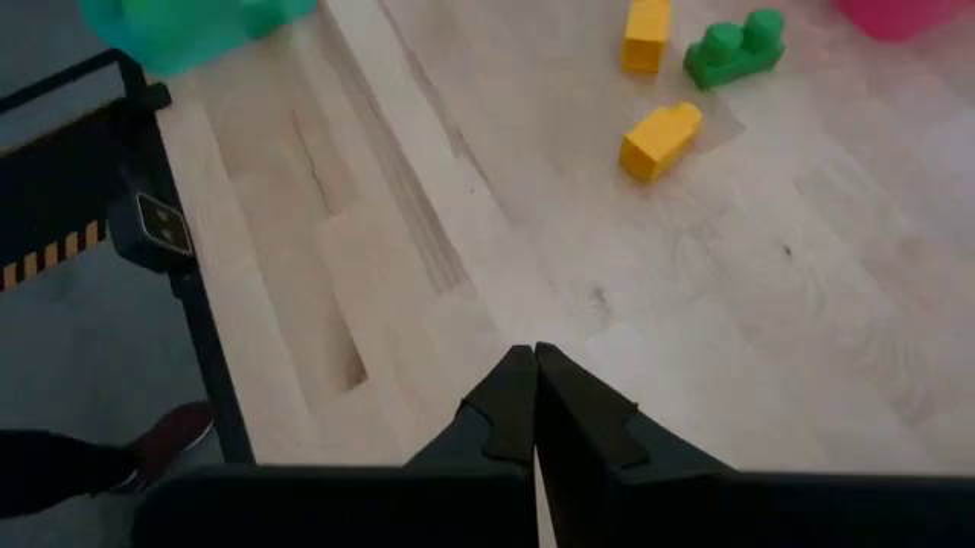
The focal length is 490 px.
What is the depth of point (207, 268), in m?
0.385
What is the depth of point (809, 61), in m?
0.379
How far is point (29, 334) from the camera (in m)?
1.361
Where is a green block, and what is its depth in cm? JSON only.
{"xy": [736, 52], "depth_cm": 36.0}
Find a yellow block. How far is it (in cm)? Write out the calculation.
Pixel: (658, 142)
Endpoints: (627, 169), (695, 108)
Span in pixels = sqrt((695 - 627)^2 + (169 - 108)^2) = 91 px
Actual span ≈ 6.2 cm
Depth = focal length * actual span / span in pixels = 490 * 6.2 / 91 = 33.4 cm
